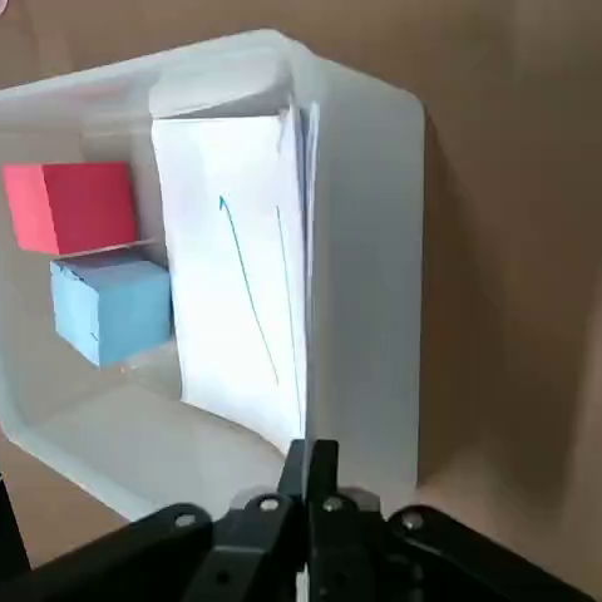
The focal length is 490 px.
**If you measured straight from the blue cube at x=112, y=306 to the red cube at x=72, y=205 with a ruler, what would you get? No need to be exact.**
~75 mm.

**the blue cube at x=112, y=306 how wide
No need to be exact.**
~85 mm.

